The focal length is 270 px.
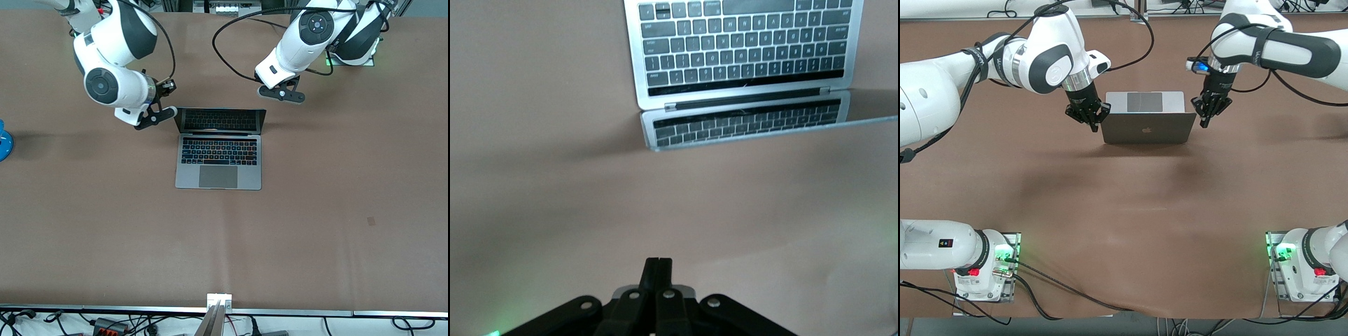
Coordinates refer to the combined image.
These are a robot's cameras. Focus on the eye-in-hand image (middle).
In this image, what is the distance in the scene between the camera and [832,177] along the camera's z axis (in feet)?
1.431

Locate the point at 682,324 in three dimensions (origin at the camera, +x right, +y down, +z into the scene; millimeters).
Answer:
(2, 51, 91)

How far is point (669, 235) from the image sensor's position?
0.424 meters

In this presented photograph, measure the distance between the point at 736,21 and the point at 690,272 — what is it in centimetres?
37.8

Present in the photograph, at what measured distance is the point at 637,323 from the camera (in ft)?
0.321

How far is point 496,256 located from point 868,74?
0.593 meters

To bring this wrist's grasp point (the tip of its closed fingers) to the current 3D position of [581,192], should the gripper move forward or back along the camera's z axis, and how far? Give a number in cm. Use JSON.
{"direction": "forward", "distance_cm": 21.2}

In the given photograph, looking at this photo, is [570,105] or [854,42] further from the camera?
[854,42]

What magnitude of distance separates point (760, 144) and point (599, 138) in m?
0.228

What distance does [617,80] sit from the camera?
33.3cm

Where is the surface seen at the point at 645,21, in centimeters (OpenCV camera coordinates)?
(-3.6, -17.3, 31.2)

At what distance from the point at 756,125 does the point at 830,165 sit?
0.706 ft

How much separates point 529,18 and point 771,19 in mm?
281

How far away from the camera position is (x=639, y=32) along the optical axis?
315 mm

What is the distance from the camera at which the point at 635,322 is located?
0.313ft

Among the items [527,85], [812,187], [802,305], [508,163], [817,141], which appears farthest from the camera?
[802,305]

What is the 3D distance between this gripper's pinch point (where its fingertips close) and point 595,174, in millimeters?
236

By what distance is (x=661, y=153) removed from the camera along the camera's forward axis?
14.73 inches

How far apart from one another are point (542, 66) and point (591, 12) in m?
0.083

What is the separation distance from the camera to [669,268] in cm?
15.0

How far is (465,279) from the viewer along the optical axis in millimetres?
394

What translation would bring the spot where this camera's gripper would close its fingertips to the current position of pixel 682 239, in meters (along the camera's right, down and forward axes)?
(0.020, 0.047, 0.266)

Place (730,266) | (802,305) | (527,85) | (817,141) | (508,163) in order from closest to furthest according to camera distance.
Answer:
(527,85) → (508,163) → (817,141) → (730,266) → (802,305)

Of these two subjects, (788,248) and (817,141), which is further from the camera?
(788,248)

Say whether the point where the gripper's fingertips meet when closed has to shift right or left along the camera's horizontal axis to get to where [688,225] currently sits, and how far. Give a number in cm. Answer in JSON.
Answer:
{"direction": "right", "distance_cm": 2.9}

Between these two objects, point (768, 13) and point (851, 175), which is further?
point (851, 175)

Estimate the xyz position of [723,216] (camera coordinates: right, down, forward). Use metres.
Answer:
(0.074, 0.072, 0.428)
